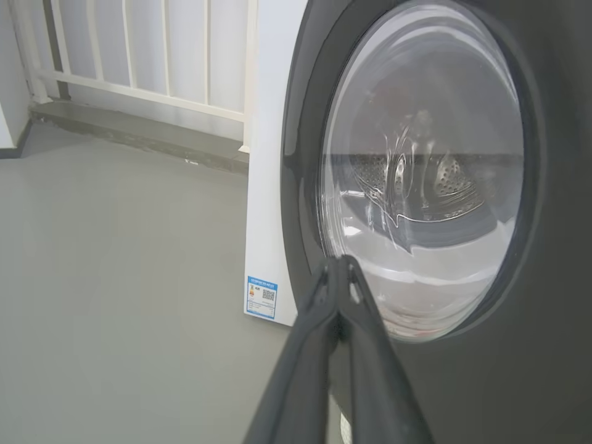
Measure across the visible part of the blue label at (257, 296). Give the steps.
True size ≈ 7.5 cm
Edges: (245, 294), (276, 301)
Size in pixels = sqrt((276 - 245)^2 + (301 - 294)^2) = 32 px
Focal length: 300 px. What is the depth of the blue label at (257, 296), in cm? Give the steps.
Depth = focal length * true size / size in pixels = 300 * 7.5 / 32 = 70.3 cm
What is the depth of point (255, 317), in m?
0.677
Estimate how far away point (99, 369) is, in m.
0.493
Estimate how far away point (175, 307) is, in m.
0.634
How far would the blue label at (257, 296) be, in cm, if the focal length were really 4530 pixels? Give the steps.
Depth = focal length * true size / size in pixels = 4530 * 7.5 / 32 = 1061.7 cm
